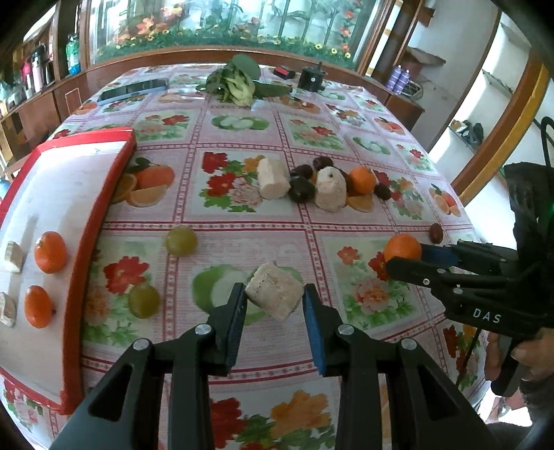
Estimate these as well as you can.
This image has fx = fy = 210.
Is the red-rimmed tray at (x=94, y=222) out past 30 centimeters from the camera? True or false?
false
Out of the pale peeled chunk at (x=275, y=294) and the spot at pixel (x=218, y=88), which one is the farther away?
the spot at pixel (x=218, y=88)
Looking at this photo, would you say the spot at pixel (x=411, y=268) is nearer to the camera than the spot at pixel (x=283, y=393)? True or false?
false
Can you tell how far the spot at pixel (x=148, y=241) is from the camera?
about 15.6 centimeters
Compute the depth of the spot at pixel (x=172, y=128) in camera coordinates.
about 24.7 centimeters
